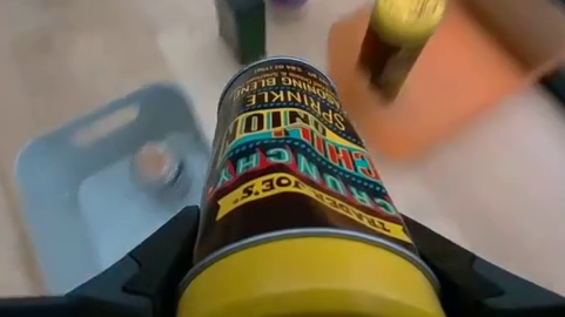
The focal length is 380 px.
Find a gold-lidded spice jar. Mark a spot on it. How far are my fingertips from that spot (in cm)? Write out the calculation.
Where the fingertips would meet: at (291, 220), depth ≈ 10.9 cm
Gold-lidded spice jar: at (408, 12), depth ≈ 26.8 cm
Ahead = object depth - fingertip depth = 26.8 - 10.9 = 15.9 cm
Right of the fingertips ≈ 9.9 cm
Down from the fingertips ≈ -12.0 cm
Total distance = sqrt(ahead^2 + right^2 + down^2) = sqrt(15.9^2 + 9.9^2 + (-12.0)^2) = 22.2 cm
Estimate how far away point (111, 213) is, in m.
0.337
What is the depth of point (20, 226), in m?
0.338
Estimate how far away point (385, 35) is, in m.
0.280
